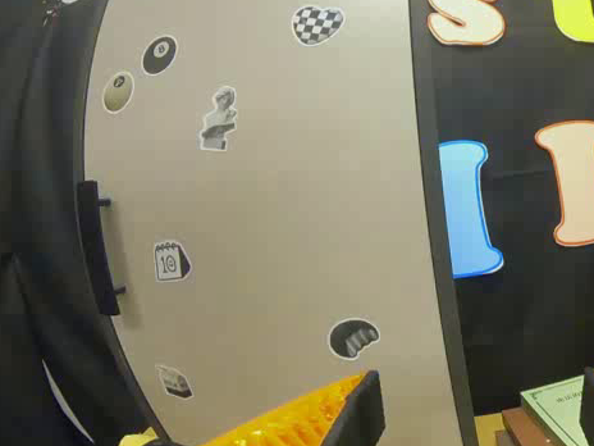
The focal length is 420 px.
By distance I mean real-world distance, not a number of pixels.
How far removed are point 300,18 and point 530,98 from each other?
63.3 cm

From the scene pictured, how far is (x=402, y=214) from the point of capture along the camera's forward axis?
0.322 m

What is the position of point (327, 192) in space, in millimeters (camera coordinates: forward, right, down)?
(337, 25, -28)

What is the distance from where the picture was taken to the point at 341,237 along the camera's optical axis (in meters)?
0.338

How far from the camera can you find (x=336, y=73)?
0.325m

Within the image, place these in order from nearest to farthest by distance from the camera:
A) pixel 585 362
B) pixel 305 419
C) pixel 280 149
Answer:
1. pixel 305 419
2. pixel 280 149
3. pixel 585 362

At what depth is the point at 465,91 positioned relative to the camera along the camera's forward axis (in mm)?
755

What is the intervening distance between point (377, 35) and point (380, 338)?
0.968 ft

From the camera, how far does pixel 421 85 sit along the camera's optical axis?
0.306 meters

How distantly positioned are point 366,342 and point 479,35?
779mm

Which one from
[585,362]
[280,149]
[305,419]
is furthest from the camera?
[585,362]

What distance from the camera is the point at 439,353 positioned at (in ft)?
1.076

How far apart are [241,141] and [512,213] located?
24.45 inches

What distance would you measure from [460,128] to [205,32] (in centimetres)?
59.0

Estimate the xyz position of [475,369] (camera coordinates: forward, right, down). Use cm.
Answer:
(77.4, 35.7, 36.8)

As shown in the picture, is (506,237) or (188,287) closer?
(188,287)

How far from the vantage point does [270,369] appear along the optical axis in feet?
1.210

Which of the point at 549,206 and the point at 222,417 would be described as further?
the point at 549,206

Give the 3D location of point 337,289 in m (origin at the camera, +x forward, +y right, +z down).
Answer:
(0.344, 0.032, 0.062)

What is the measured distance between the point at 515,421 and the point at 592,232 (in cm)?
48.9

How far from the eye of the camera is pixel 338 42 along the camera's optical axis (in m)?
0.322

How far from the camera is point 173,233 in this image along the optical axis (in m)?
0.376

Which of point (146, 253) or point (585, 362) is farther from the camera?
point (585, 362)
